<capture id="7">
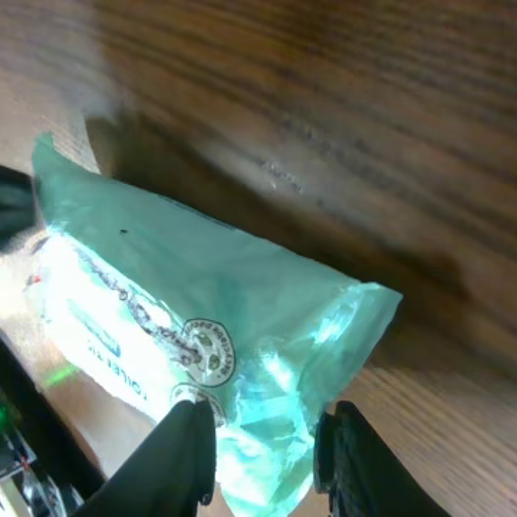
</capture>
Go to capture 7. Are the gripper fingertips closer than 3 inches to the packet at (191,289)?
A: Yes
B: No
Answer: A
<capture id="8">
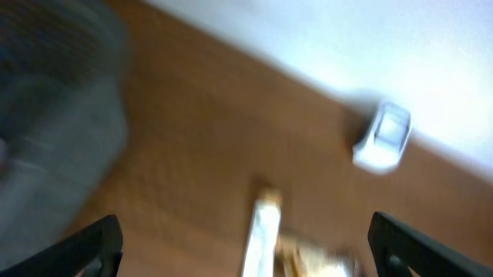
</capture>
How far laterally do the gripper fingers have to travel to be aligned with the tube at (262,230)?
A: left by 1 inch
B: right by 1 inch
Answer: B
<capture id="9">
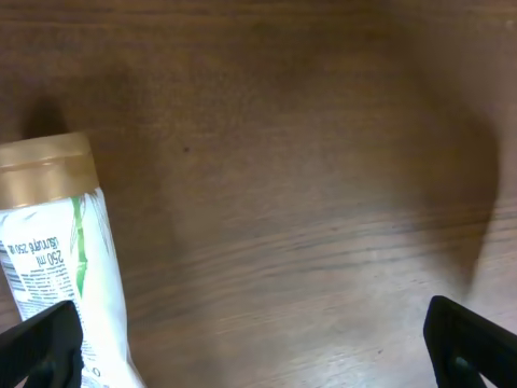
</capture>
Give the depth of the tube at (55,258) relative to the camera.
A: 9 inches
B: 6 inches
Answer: B
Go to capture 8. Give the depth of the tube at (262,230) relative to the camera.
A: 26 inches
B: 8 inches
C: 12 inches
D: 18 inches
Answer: D
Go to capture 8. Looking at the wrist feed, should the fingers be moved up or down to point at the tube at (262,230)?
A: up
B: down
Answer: B
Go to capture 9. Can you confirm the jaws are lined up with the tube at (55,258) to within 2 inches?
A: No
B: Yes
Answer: A
